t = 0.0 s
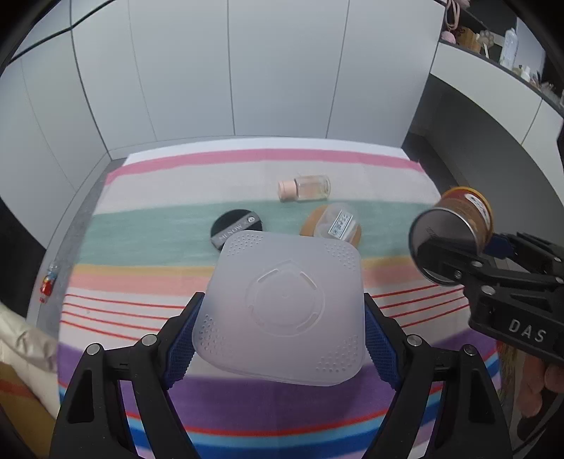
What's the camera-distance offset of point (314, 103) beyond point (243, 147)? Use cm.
roughly 52.6 cm
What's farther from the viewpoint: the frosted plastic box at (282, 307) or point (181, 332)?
the frosted plastic box at (282, 307)
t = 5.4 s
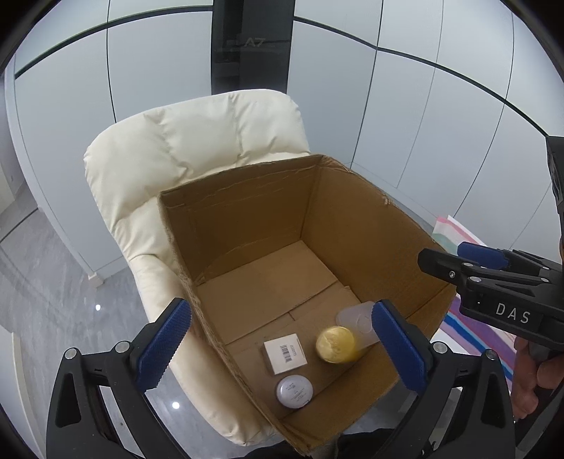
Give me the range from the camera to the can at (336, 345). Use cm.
roughly 27.6 cm
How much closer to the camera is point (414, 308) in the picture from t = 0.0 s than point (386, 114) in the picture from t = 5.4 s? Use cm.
97.9 cm
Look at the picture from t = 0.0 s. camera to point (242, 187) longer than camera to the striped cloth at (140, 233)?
yep
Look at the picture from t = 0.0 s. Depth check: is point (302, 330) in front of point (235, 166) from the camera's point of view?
yep
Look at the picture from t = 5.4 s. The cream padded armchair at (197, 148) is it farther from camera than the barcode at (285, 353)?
yep
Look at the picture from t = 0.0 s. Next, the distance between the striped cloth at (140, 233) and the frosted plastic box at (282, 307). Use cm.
roughly 21.7 cm
